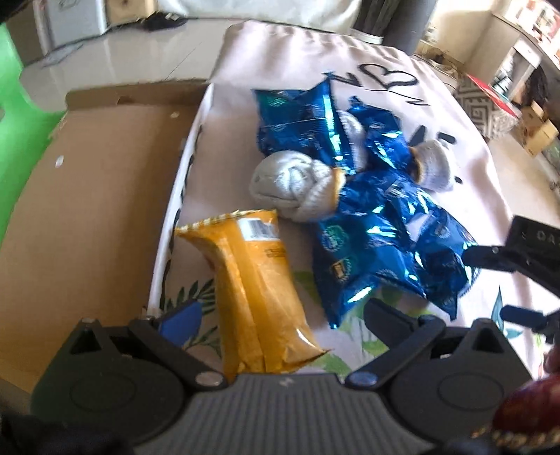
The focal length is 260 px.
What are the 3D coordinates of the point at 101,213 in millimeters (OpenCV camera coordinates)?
(-169, -25, 194)

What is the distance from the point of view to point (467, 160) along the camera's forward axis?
1.075 feet

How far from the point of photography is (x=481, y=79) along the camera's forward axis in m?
1.202

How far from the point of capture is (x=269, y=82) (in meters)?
0.275

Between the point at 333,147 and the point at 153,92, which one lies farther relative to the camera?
the point at 153,92

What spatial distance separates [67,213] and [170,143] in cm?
13.1

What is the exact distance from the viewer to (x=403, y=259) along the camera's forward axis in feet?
0.541

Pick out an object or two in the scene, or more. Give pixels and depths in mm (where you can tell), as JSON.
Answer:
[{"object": "pale printed cloth", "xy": [280, 63], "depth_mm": 304}, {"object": "flat brown cardboard tray", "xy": [88, 182], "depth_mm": 203}, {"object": "yellow snack packet", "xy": [256, 298]}]

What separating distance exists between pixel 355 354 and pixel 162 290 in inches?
6.21

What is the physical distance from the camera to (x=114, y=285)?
174 millimetres

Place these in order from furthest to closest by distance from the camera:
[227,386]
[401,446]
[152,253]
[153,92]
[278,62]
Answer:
[278,62], [153,92], [152,253], [227,386], [401,446]

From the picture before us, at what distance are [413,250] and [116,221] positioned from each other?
0.246 meters

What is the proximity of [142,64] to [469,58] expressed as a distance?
7.201 feet

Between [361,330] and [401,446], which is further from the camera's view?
[361,330]

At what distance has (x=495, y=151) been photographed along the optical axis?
37.07 inches

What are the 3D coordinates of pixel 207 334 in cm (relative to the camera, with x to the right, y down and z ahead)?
(-5.9, 7.0, 18.1)

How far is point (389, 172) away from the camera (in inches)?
9.31

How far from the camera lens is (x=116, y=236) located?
0.623ft
